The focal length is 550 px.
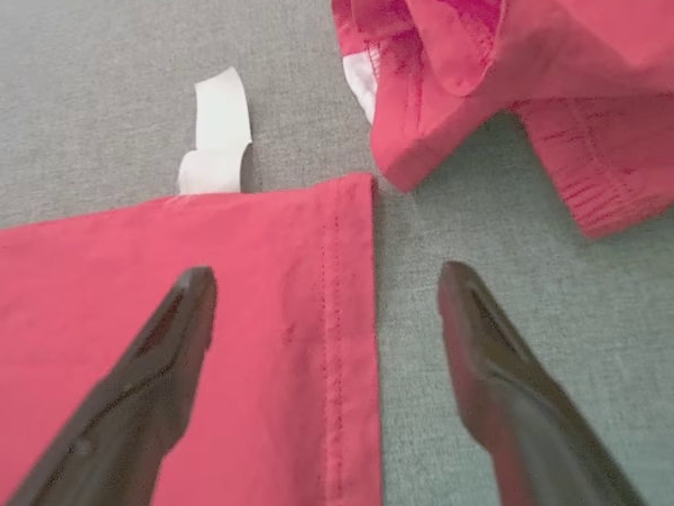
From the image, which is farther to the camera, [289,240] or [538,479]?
[289,240]

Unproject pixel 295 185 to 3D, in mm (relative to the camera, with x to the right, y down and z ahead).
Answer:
(-17, -27, 218)

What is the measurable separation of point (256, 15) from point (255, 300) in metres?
0.15

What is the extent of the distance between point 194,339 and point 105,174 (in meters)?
0.18

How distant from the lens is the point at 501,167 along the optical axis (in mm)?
201

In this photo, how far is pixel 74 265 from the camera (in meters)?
0.22

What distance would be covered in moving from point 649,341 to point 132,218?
19.0cm

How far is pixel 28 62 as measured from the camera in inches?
11.86

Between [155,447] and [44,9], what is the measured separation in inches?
13.74

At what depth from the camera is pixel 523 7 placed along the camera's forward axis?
0.14m

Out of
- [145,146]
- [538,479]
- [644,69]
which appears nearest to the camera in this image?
[538,479]

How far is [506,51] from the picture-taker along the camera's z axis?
13.9cm

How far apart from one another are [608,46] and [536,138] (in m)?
0.04

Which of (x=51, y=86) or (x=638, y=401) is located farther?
(x=51, y=86)

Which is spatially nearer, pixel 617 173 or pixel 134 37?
pixel 617 173

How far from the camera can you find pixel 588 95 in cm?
15.1

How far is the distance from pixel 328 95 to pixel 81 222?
0.12 m

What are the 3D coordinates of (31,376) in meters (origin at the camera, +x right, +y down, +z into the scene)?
(-0.116, 0.047, 0.206)

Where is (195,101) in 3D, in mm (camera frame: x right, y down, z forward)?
(-65, -70, 249)

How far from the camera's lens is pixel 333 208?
20.5 cm

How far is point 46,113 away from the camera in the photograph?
27.1 cm

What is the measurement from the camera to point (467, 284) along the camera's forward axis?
0.10 metres

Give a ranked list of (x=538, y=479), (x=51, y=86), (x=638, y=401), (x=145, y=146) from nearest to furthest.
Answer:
(x=538, y=479) → (x=638, y=401) → (x=145, y=146) → (x=51, y=86)
